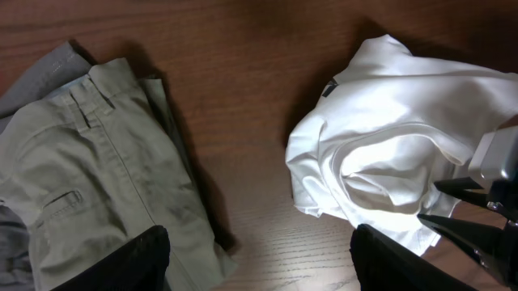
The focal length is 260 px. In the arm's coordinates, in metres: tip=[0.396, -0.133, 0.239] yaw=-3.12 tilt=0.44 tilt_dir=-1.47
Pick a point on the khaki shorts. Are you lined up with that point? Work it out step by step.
Khaki shorts: at (95, 184)
Where the gripper would land: (266, 168)
Error right in the image ≈ -0.175 m
Error up in the image ≈ -0.011 m
Image right, in the arm's axes = (cos(yaw), sin(yaw)) = (cos(-3.12), sin(-3.12)) = (-1.000, -0.022)
Image up, in the arm's axes = (-sin(yaw), cos(yaw)) = (0.022, -1.000)
Move = error right × image right + error up × image up = -0.175 × (-1.000, -0.022) + (-0.011) × (0.022, -1.000) = (0.175, 0.015) m
New position = tip + move = (0.396, -0.133) + (0.175, 0.015) = (0.571, -0.118) m
Length of the move = √(0.175² + 0.015²) = 0.176 m
Lined up (within 0.02 m)? 0.176 ≥ 0.02, so no
